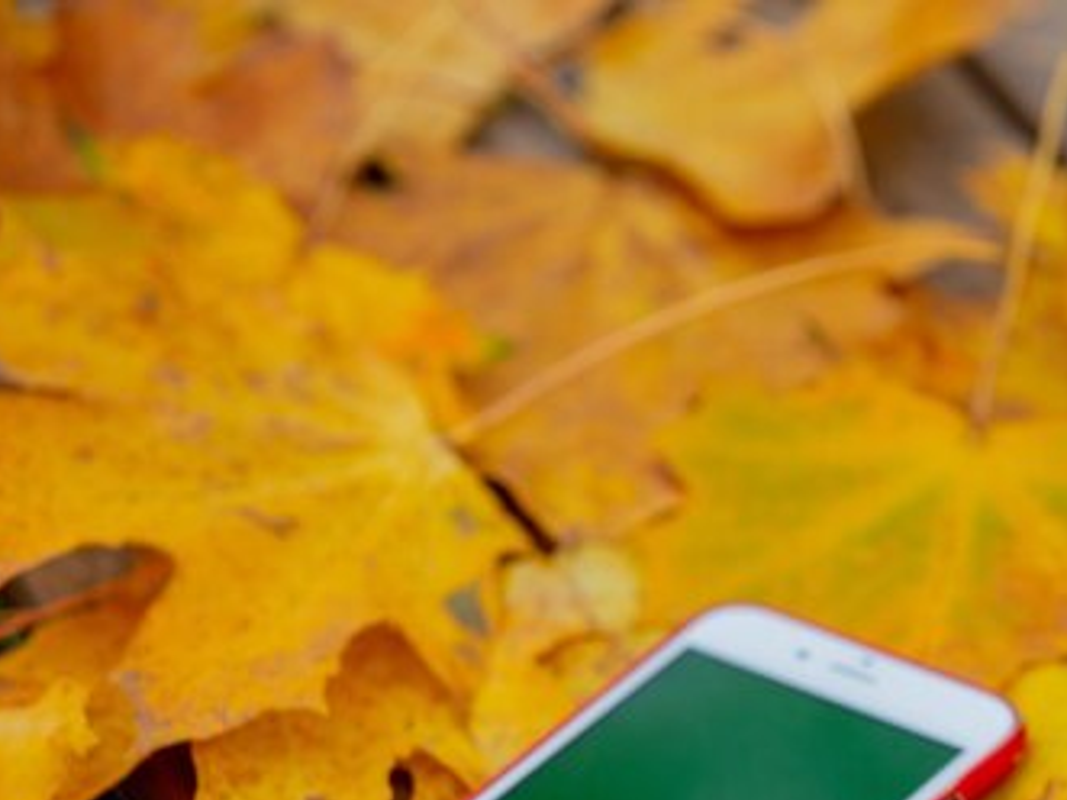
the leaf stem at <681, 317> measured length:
117 millimeters.
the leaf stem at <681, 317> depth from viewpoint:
782 millimeters.
